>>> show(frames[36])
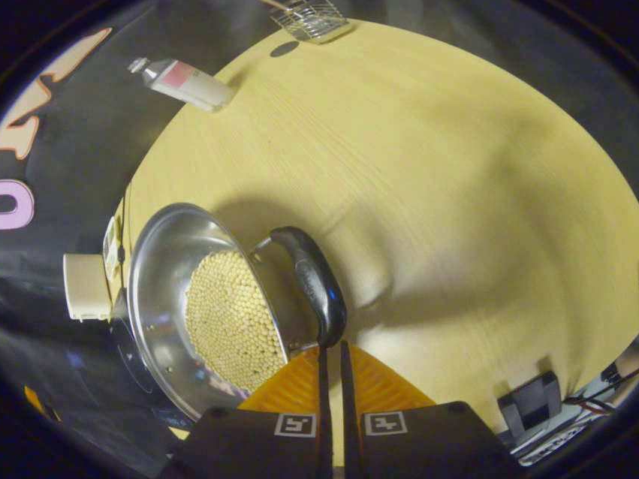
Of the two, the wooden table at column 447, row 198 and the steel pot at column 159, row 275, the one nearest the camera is the wooden table.
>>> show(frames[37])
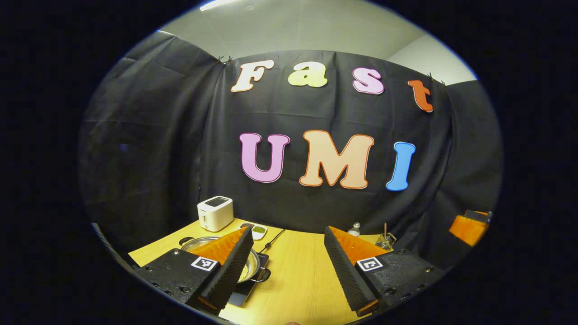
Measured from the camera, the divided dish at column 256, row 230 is 74 cm away.
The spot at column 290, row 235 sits 75 cm from the camera.
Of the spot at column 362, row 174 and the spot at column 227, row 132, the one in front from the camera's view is the spot at column 362, row 174.
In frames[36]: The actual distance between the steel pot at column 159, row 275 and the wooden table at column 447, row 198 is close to 32 cm.
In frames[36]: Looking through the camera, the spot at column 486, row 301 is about 13 cm away.
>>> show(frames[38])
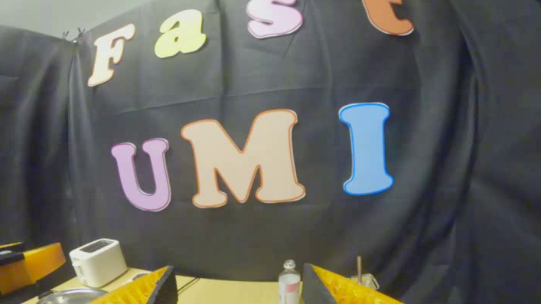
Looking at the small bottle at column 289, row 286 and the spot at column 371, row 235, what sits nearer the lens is the small bottle at column 289, row 286.
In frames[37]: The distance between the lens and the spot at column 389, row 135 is 64 cm.
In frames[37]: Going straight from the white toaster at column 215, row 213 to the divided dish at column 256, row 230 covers 27 cm.
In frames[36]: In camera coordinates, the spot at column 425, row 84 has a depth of 17 cm.
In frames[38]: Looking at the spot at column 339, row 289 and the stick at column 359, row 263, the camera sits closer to the spot at column 339, row 289.
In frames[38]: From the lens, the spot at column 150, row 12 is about 82 cm away.
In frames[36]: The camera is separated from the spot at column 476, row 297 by 14 cm.
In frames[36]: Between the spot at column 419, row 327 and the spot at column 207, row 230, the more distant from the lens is the spot at column 207, row 230.
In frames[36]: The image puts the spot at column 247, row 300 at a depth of 23 cm.
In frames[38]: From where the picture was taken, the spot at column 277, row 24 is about 75 cm away.
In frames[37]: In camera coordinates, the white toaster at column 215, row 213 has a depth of 61 cm.
